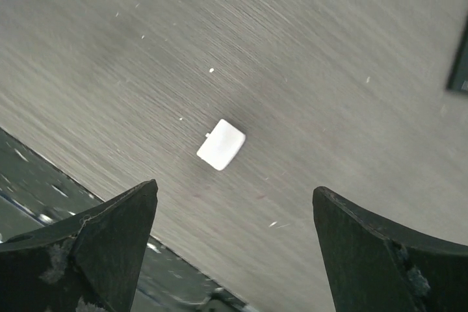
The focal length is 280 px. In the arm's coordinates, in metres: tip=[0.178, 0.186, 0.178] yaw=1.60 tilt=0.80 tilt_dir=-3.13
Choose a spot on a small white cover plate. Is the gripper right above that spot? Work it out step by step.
Small white cover plate: pixel (221, 143)
Where the gripper would land: (233, 159)
Gap right in the image ≈ -0.013 m
Gap up in the image ≈ 0.018 m
Image right, in the arm's axes = (cos(yaw), sin(yaw)) = (cos(1.60), sin(1.60)) = (-0.029, 1.000)
Image up, in the arm's axes = (-sin(yaw), cos(yaw)) = (-1.000, -0.029)
Move = gap right × image right + gap up × image up = -0.013 × (-0.029, 1.000) + 0.018 × (-1.000, -0.029) = (-0.018, -0.014) m
New position = tip + move = (0.178, 0.186) + (-0.018, -0.014) = (0.160, 0.172) m
Length of the move = √((-0.018)² + (-0.014)²) = 0.023 m
Lined up (within 0.02 m)? 0.023 ≥ 0.02, so no
